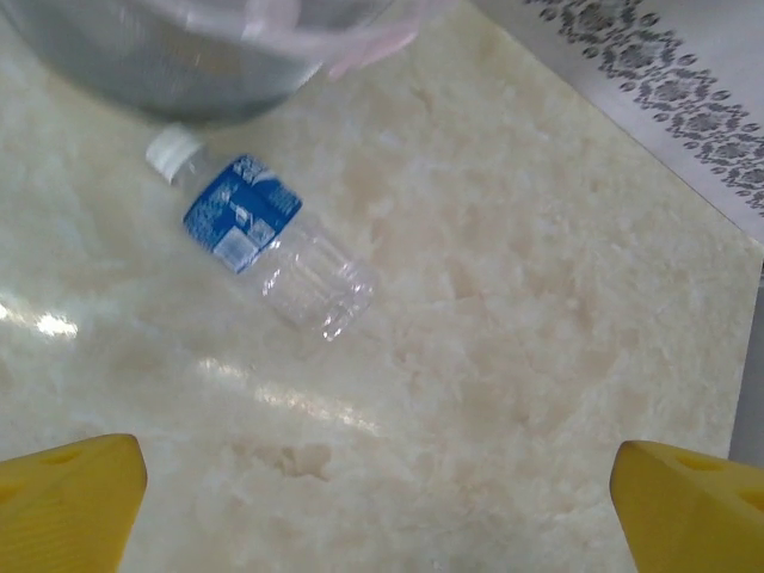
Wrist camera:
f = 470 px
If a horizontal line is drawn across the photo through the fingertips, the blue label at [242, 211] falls above it.
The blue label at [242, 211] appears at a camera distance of 26.9 centimetres.
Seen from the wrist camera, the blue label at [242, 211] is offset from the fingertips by 7.8 centimetres left.
